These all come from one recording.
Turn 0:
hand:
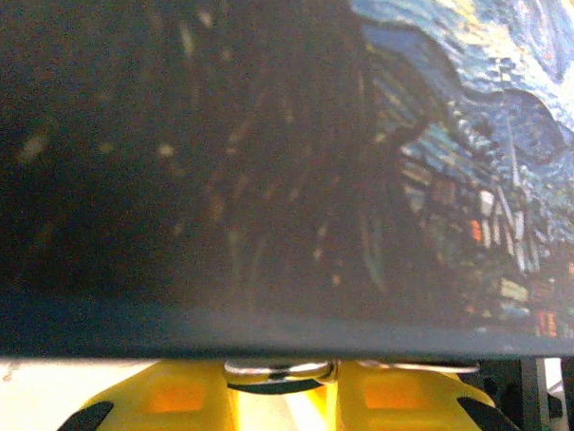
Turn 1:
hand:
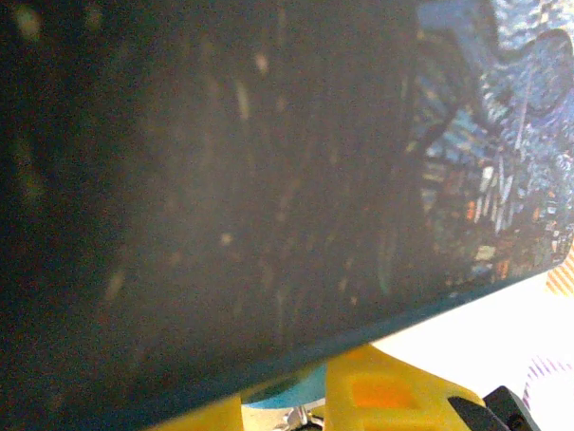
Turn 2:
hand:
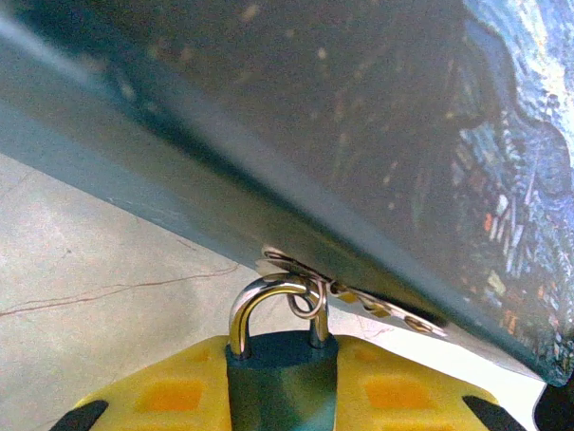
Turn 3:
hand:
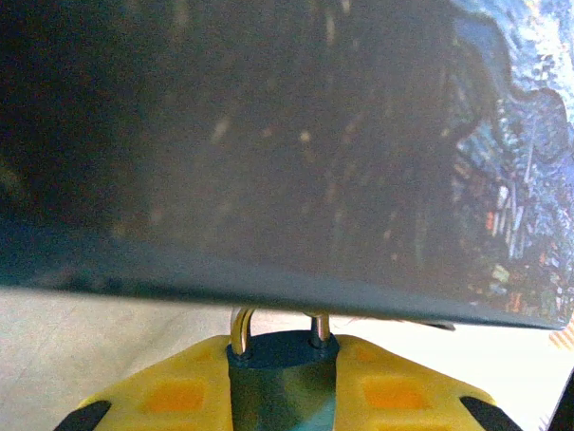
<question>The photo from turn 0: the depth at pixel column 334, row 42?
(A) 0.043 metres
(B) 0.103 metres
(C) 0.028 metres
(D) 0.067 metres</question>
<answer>(D) 0.067 metres</answer>
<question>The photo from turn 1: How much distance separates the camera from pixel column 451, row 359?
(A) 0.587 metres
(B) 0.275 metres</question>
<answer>(B) 0.275 metres</answer>
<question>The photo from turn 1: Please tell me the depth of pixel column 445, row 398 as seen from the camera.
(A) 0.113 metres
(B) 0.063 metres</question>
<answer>(B) 0.063 metres</answer>
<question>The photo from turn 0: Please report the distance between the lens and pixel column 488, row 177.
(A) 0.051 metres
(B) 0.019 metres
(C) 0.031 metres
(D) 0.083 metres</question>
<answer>(D) 0.083 metres</answer>
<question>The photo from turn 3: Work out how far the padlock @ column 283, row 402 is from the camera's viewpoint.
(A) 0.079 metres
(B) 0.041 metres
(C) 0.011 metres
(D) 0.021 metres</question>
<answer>(A) 0.079 metres</answer>
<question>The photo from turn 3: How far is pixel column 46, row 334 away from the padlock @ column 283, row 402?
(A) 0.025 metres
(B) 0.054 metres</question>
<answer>(B) 0.054 metres</answer>
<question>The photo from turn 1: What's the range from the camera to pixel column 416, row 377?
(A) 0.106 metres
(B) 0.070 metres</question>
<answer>(B) 0.070 metres</answer>
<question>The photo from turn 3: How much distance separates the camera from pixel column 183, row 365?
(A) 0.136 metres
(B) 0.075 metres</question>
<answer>(B) 0.075 metres</answer>
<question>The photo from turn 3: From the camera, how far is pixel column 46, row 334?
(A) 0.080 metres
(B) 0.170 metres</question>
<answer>(A) 0.080 metres</answer>
